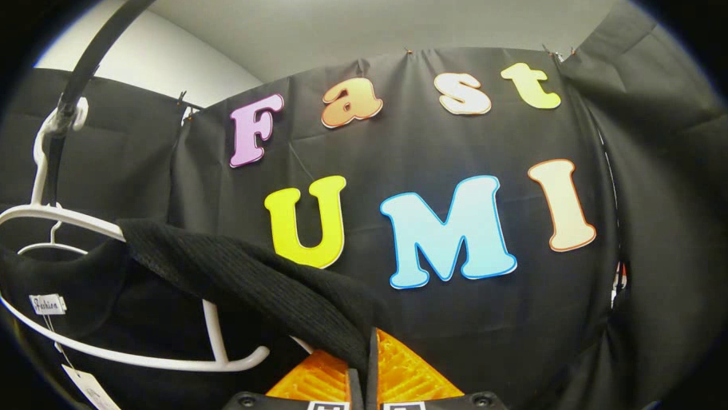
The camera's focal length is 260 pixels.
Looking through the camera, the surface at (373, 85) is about 87.3 centimeters away.
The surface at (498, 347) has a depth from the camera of 52.1 centimeters.
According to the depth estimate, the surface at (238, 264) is 10.5 centimeters from the camera.
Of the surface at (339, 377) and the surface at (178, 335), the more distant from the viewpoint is the surface at (178, 335).
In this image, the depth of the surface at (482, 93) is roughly 75.4 centimeters.
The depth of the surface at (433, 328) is 58.3 centimeters.
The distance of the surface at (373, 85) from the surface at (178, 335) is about 98.9 centimeters.
